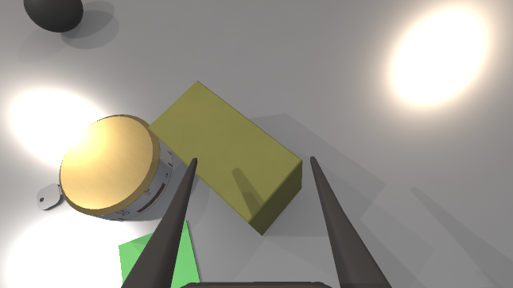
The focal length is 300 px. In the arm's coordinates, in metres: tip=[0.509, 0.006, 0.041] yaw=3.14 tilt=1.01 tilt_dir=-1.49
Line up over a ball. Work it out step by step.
Ball: at (53, 5)
Where the gripper would land if lowered vertically: (257, 168)
Error right in the picture ≈ -0.216 m
Error up in the picture ≈ 0.198 m
Picture right, in the arm's axes = (cos(yaw), sin(yaw)) = (cos(3.14), sin(3.14)) = (-1.000, 0.002)
Picture up, in the arm's axes = (-sin(yaw), cos(yaw)) = (-0.002, -1.000)
Move = error right × picture right + error up × picture up = -0.216 × (-1.000, 0.002) + 0.198 × (-0.002, -1.000) = (0.216, -0.198) m
Target = tip + move = (0.509, 0.006) + (0.216, -0.198) = (0.725, -0.192) m
Length of the move = √(0.216² + (-0.198)²) = 0.293 m
Lined up to begin with (within 0.02 m)? 0.293 ≥ 0.02, so no
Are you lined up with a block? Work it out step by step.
Block: at (231, 155)
Where the gripper would land if lowered vertically: (257, 168)
Error right in the picture ≈ -0.015 m
Error up in the picture ≈ 0.009 m
Picture right, in the arm's axes = (cos(yaw), sin(yaw)) = (cos(3.14), sin(3.14)) = (-1.000, 0.002)
Picture up, in the arm's axes = (-sin(yaw), cos(yaw)) = (-0.002, -1.000)
Move = error right × picture right + error up × picture up = -0.015 × (-1.000, 0.002) + 0.009 × (-0.002, -1.000) = (0.015, -0.009) m
Target = tip + move = (0.509, 0.006) + (0.015, -0.009) = (0.524, -0.003) m
Length of the move = √(0.015² + (-0.009)²) = 0.017 m
Lined up (within 0.02 m)? 0.017 < 0.02, so yes
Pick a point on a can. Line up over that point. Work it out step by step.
Can: at (115, 169)
Where the gripper would land if lowered vertically: (257, 168)
Error right in the picture ≈ -0.114 m
Error up in the picture ≈ 0.017 m
Picture right, in the arm's axes = (cos(yaw), sin(yaw)) = (cos(3.14), sin(3.14)) = (-1.000, 0.002)
Picture up, in the arm's axes = (-sin(yaw), cos(yaw)) = (-0.002, -1.000)
Move = error right × picture right + error up × picture up = -0.114 × (-1.000, 0.002) + 0.017 × (-0.002, -1.000) = (0.114, -0.017) m
Target = tip + move = (0.509, 0.006) + (0.114, -0.017) = (0.623, -0.011) m
Length of the move = √(0.114² + (-0.017)²) = 0.115 m
Lined up to begin with (within 0.02 m)? 0.115 ≥ 0.02, so no
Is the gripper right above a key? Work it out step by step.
Key: at (49, 197)
Where the gripper would land if lowered vertically: (257, 168)
Error right in the picture ≈ -0.193 m
Error up in the picture ≈ 0.005 m (as if seen from straight overhead; perspective puts the point's pixel below the landing spot)
Picture right, in the arm's axes = (cos(yaw), sin(yaw)) = (cos(3.14), sin(3.14)) = (-1.000, 0.002)
Picture up, in the arm's axes = (-sin(yaw), cos(yaw)) = (-0.002, -1.000)
Move = error right × picture right + error up × picture up = -0.193 × (-1.000, 0.002) + 0.005 × (-0.002, -1.000) = (0.193, -0.005) m
Target = tip + move = (0.509, 0.006) + (0.193, -0.005) = (0.702, 0.001) m
Length of the move = √(0.193² + (-0.005)²) = 0.193 m
Lined up (within 0.02 m)? 0.193 ≥ 0.02, so no
